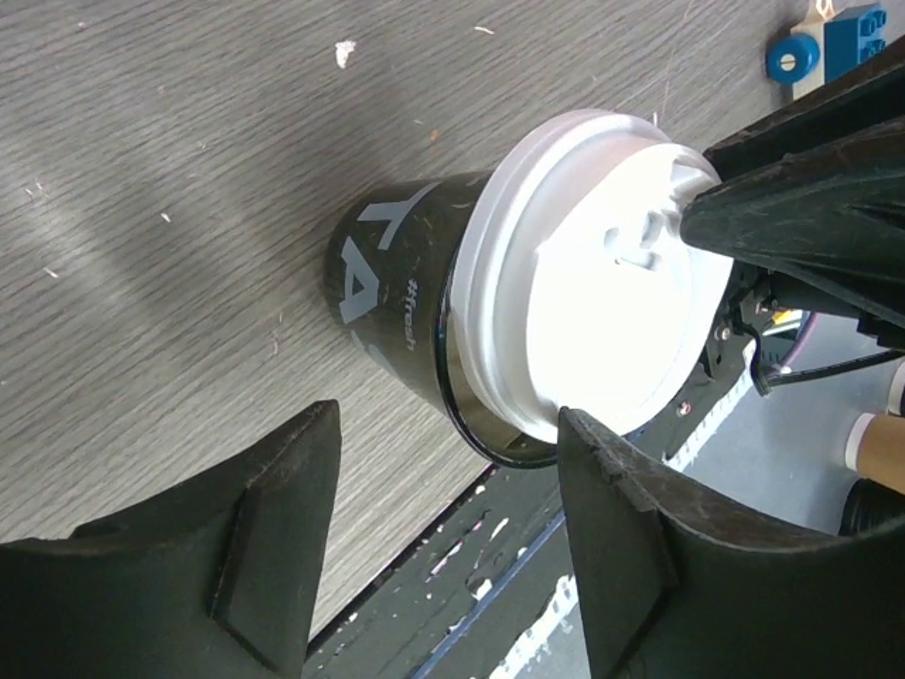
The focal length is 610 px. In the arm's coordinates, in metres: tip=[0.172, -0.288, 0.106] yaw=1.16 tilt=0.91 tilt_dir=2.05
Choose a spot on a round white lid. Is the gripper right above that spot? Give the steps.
Round white lid: at (587, 296)
Going straight down, the gripper lands at: (286, 351)
Error right in the picture ≈ 0.029 m
Error up in the picture ≈ 0.029 m
Picture right, in the arm's axes = (cos(yaw), sin(yaw)) = (cos(1.16), sin(1.16)) = (0.399, 0.917)
Picture up, in the arm's axes = (-sin(yaw), cos(yaw)) = (-0.917, 0.399)
Move = error right · picture right + error up · picture up = 0.029 · (0.399, 0.917) + 0.029 · (-0.917, 0.399) = (-0.015, 0.038) m
Goal = tip + move = (0.172, -0.288) + (-0.015, 0.038) = (0.157, -0.250) m
Length of the move = √((-0.015)² + 0.038²) = 0.041 m
Lined up (within 0.02 m)? 0.041 ≥ 0.02, so no
